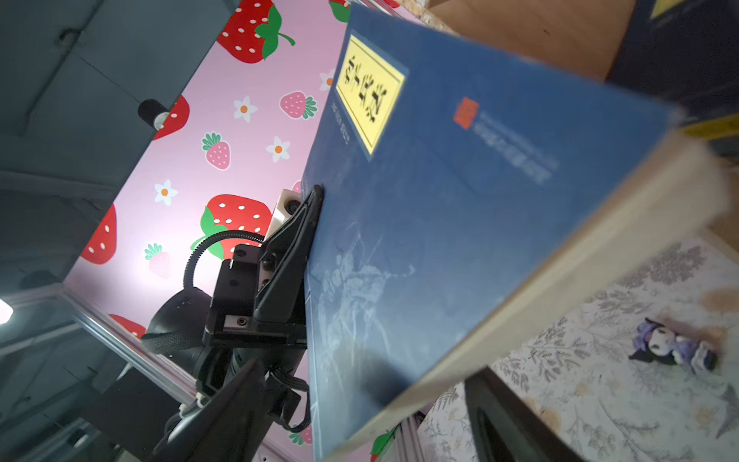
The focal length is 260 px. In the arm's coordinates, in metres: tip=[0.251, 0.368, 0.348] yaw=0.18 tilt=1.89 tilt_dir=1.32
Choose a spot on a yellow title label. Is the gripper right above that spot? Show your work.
Yellow title label: at (370, 82)
Where the gripper would land: (362, 373)
Gap right in the image ≈ 0.095 m
Gap up in the image ≈ 0.022 m
Image right, in the arm's axes = (cos(yaw), sin(yaw)) = (cos(0.18), sin(0.18)) = (0.984, 0.179)
Image up, in the arm's axes = (-sin(yaw), cos(yaw)) = (-0.179, 0.984)
Move = gap right · image right + gap up · image up = 0.095 · (0.984, 0.179) + 0.022 · (-0.179, 0.984) = (0.090, 0.039) m
Goal = tip + move = (0.251, 0.368) + (0.090, 0.039) = (0.341, 0.407) m
Length of the move = √(0.090² + 0.039²) = 0.098 m
Lined up (within 0.02 m)? 0.098 ≥ 0.02, so no
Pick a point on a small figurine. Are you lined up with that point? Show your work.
Small figurine: at (660, 345)
Where the gripper would land: (362, 373)
Gap right in the image ≈ 0.150 m
Gap up in the image ≈ 0.186 m
Image right, in the arm's axes = (cos(yaw), sin(yaw)) = (cos(0.18), sin(0.18)) = (0.984, 0.179)
Image up, in the arm's axes = (-sin(yaw), cos(yaw)) = (-0.179, 0.984)
Move = gap right · image right + gap up · image up = 0.150 · (0.984, 0.179) + 0.186 · (-0.179, 0.984) = (0.114, 0.210) m
Goal = tip + move = (0.251, 0.368) + (0.114, 0.210) = (0.365, 0.578) m
Length of the move = √(0.114² + 0.210²) = 0.239 m
Lined up (within 0.02 m)? 0.239 ≥ 0.02, so no
